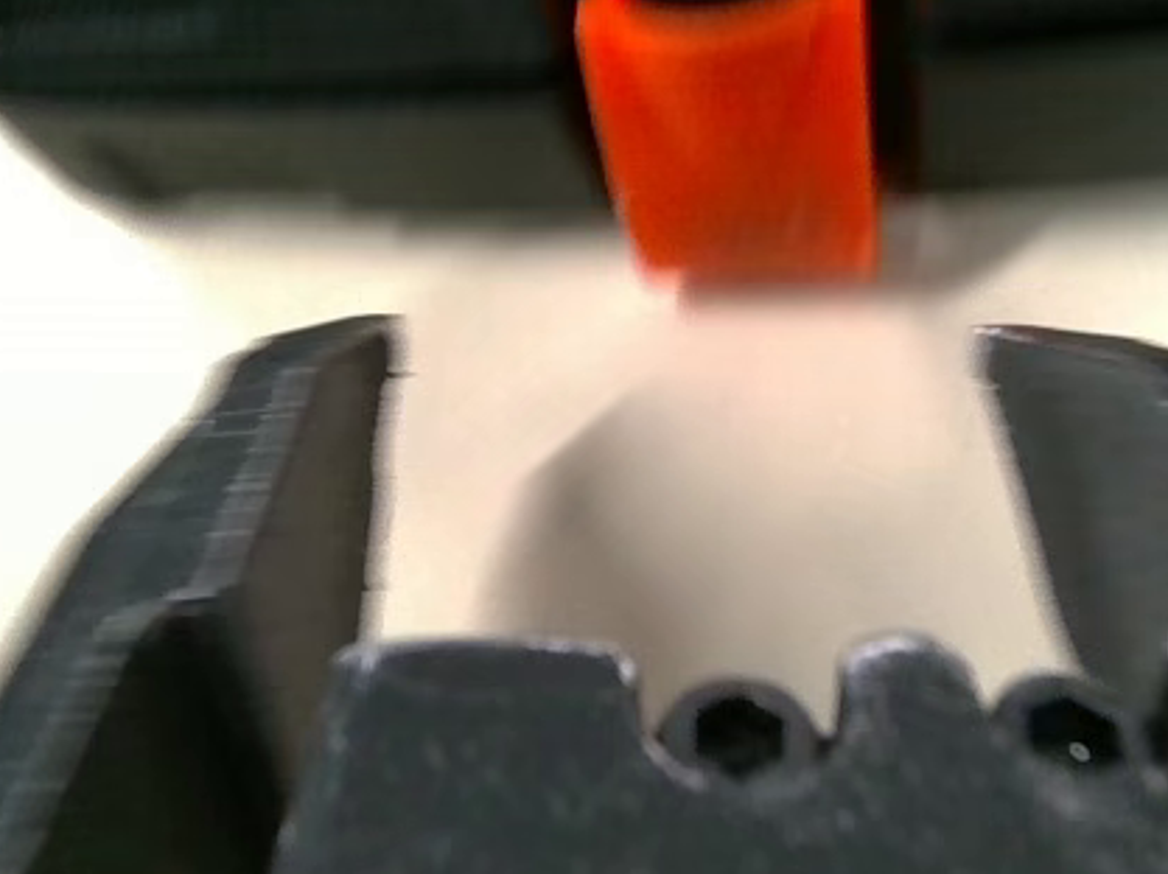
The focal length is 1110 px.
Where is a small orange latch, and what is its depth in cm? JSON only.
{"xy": [721, 35], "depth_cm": 9.9}
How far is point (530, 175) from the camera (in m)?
0.13
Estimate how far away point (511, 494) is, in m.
0.12
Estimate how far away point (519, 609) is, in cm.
11.6
